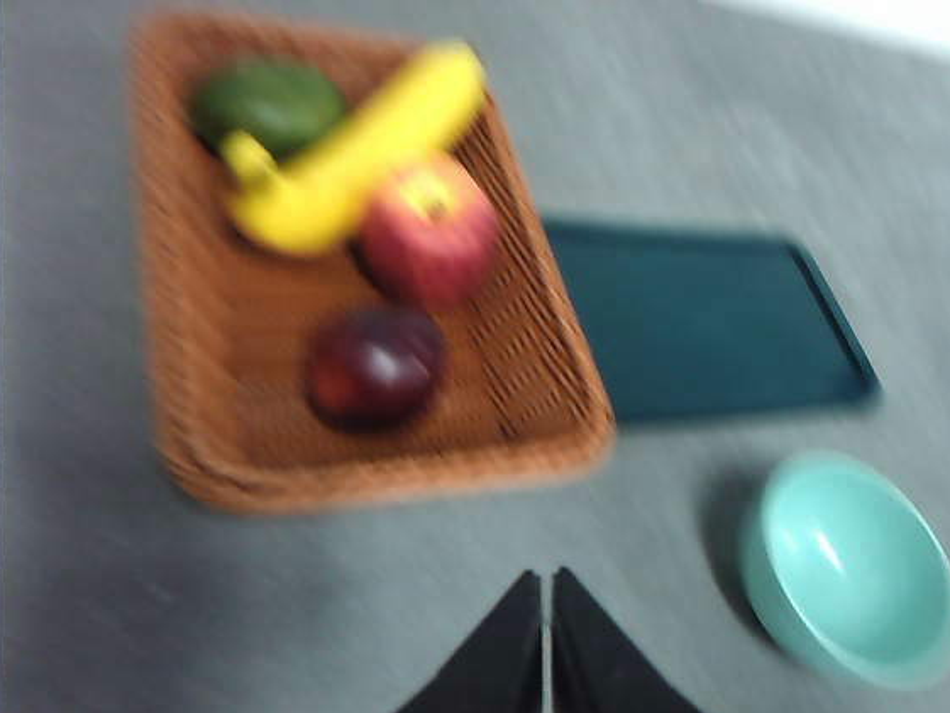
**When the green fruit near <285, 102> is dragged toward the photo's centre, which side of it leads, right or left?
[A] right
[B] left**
[A] right

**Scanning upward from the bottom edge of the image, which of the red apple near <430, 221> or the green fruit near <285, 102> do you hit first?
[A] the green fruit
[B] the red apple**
[B] the red apple

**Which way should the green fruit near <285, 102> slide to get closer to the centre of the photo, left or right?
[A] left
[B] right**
[B] right

